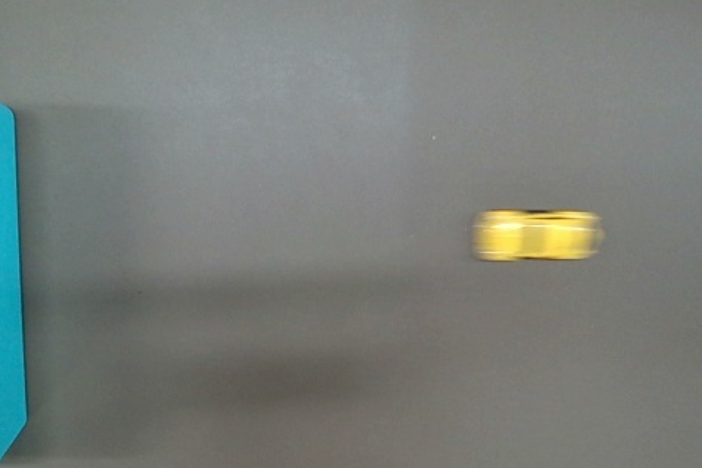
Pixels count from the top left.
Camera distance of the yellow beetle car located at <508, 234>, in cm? The depth is 54.3 cm.
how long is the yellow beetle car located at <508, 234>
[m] 0.132 m.
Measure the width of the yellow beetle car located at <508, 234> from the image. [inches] About 1.8 in.
